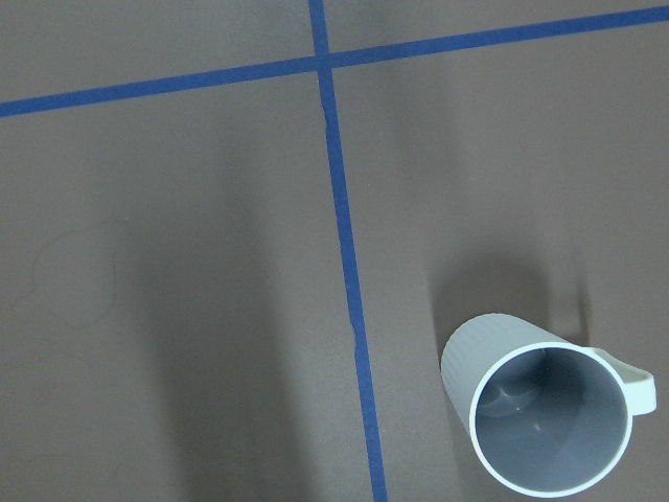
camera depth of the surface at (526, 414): 13.4 in
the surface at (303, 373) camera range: 13.9 in
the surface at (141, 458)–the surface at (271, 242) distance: 7.4 in
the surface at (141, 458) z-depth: 14.1 in
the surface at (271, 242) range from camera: 13.7 in
